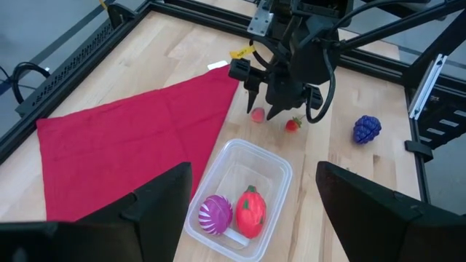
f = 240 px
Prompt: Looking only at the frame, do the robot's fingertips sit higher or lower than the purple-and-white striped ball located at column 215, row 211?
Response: In the frame, the robot's fingertips appear higher than the purple-and-white striped ball located at column 215, row 211.

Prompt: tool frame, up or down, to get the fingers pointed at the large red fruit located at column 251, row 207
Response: The gripper should go down.

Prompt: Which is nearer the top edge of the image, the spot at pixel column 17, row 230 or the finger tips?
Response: The finger tips are closer to the top edge than the spot at pixel column 17, row 230.

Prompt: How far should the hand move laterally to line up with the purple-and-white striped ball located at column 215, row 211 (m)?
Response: 0.038 metres to the left, more or less.

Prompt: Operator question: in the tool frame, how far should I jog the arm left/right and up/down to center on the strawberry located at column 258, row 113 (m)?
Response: Go 0.038 metres to the right and 0.077 metres down.

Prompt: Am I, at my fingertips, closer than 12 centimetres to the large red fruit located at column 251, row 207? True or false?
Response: False.

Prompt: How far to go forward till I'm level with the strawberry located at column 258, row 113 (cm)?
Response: 39.0 centimetres ahead.

